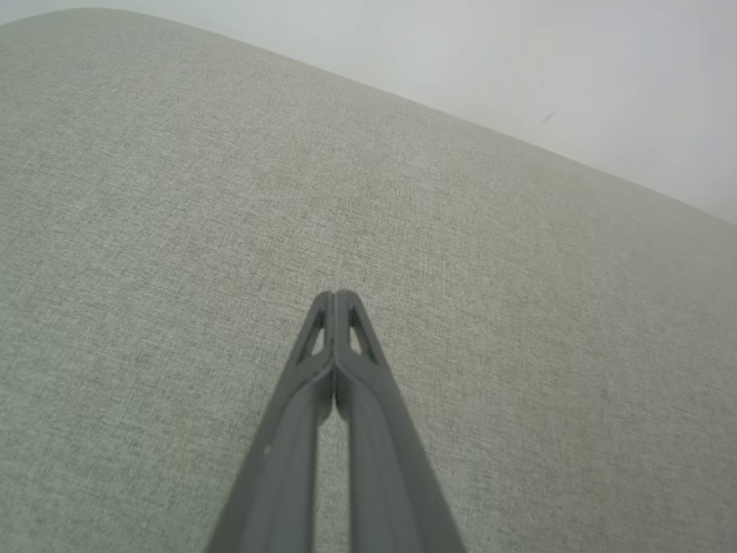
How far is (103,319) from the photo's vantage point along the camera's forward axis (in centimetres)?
16.1

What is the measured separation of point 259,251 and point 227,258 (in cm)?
1.8

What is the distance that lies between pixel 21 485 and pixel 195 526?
2.37 inches

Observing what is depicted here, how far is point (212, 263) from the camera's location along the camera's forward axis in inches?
7.79

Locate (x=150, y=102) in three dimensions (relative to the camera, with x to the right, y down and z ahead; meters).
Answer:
(-0.156, -0.126, 0.277)

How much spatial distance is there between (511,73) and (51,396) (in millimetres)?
651

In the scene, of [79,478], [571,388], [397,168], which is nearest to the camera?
[79,478]

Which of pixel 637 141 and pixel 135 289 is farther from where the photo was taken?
pixel 637 141

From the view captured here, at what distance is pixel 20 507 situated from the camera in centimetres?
11.4

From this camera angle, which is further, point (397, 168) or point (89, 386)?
point (397, 168)

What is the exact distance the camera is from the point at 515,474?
0.588 ft

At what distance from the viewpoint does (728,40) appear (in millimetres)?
551

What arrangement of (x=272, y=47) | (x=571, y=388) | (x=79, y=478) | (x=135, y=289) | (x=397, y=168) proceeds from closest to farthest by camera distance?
(x=79, y=478)
(x=135, y=289)
(x=571, y=388)
(x=397, y=168)
(x=272, y=47)

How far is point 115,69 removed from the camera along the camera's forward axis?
0.301 meters

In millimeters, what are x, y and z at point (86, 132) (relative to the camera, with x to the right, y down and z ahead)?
(-174, -90, 233)

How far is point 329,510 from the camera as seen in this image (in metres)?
0.146

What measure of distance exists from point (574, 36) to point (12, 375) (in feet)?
2.269

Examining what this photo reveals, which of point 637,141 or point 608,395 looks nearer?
point 608,395

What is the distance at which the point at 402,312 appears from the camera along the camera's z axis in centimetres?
21.5

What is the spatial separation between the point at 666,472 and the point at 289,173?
26.7 centimetres

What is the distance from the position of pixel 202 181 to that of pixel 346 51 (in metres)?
0.450

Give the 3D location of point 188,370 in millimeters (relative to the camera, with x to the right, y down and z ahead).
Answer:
(-75, 39, 160)

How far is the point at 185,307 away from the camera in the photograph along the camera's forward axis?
0.178m
